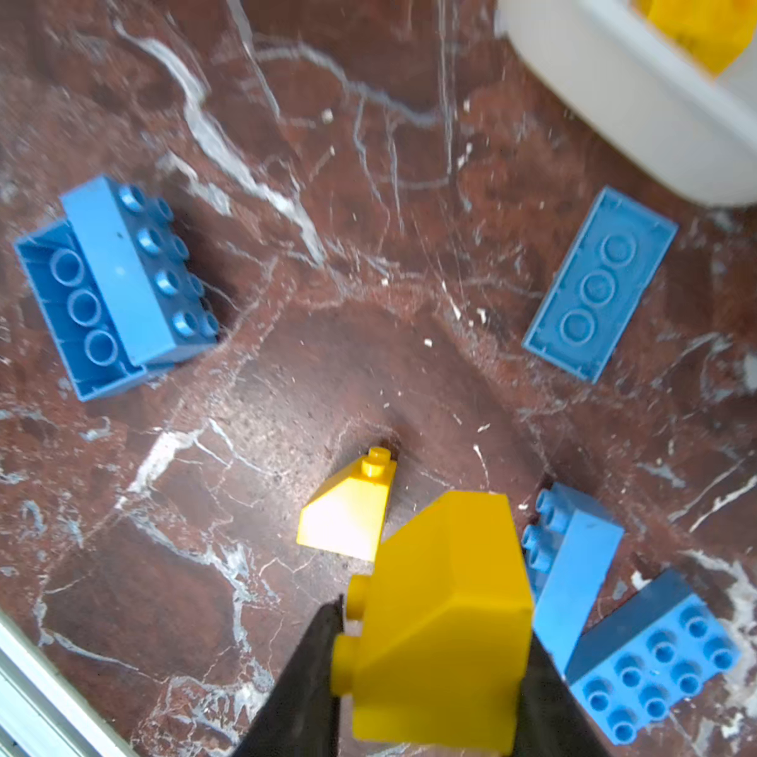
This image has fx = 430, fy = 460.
**Question:** What's the blue brick at <621, 243>'s width? Measure in centimeters.
**Answer:** 3.3 cm

**Question:** Depth to the blue brick at <621, 243>, please. Measure in centimeters.
**Answer:** 16.7 cm

